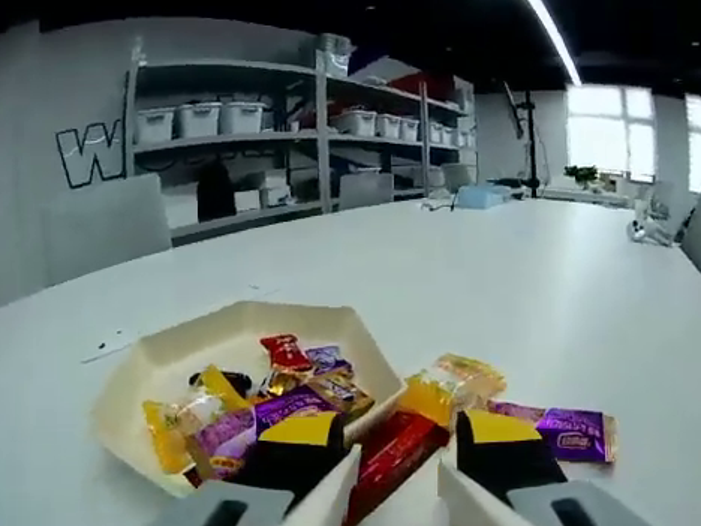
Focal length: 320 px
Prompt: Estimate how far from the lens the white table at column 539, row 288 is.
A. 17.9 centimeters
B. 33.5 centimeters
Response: B

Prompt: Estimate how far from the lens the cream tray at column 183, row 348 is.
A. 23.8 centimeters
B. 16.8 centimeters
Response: A

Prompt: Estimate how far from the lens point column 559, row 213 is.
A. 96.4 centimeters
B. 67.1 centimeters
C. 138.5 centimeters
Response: A

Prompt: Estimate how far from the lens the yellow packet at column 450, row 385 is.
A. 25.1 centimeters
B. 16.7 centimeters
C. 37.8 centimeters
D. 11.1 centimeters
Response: B

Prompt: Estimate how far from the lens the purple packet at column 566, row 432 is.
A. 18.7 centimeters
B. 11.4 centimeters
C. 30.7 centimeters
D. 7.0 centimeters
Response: B

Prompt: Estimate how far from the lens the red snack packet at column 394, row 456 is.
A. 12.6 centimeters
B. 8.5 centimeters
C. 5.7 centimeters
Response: A

